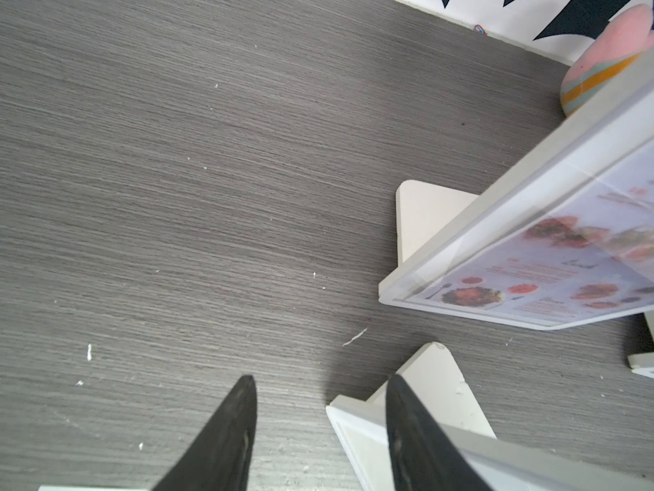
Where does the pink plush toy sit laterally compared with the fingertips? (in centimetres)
Right by 28.0 centimeters
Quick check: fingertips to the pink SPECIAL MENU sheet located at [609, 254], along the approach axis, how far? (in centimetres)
5.0 centimeters
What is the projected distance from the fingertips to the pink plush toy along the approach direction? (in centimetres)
23.0 centimeters
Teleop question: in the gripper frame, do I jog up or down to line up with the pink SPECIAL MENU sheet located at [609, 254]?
Up
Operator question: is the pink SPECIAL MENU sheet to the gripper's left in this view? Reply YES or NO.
NO
